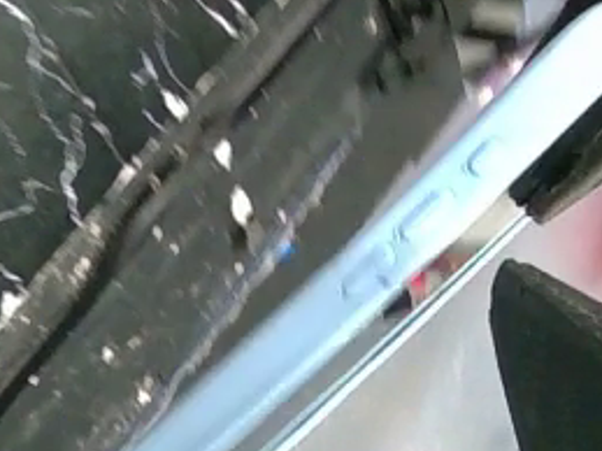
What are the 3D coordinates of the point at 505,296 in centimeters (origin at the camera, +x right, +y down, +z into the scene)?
(3.2, 1.1, 14.8)

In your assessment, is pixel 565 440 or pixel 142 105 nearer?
pixel 565 440

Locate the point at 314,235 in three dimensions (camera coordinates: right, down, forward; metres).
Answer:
(0.006, 0.005, 0.460)

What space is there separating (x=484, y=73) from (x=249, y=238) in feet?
0.73

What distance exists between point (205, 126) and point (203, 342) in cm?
9.9

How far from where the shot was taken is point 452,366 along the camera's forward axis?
63.9cm

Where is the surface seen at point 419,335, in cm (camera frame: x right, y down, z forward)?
(7.3, 6.9, 58.6)

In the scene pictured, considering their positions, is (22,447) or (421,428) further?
(421,428)

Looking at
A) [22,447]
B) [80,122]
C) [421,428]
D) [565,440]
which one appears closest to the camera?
[565,440]

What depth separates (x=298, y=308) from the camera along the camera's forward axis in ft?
0.52

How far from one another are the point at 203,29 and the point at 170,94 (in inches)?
1.18

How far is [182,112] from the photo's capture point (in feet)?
1.19

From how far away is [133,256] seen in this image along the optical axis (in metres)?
0.36

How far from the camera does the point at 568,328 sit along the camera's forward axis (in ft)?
0.39

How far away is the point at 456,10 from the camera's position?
1.674 ft

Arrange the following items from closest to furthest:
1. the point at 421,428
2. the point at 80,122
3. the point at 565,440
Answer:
the point at 565,440 → the point at 80,122 → the point at 421,428

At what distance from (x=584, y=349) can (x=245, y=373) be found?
0.215 feet

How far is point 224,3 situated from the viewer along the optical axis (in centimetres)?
36.4

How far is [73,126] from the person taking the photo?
12.52 inches

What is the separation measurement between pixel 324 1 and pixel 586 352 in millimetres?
328

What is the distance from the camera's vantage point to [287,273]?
1.472ft

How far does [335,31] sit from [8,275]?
203mm
